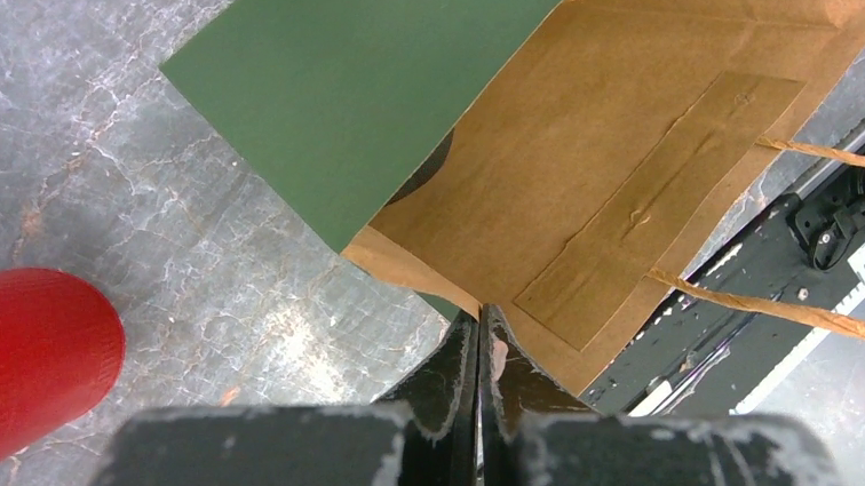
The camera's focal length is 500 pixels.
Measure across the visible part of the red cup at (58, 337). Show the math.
True span ≈ 9.6 cm
Opposite edges: (58, 271), (58, 425)
Apparent span = 425 − 271 = 154 px
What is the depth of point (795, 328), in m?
0.455
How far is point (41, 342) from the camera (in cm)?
25.2
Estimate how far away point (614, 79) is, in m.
0.253
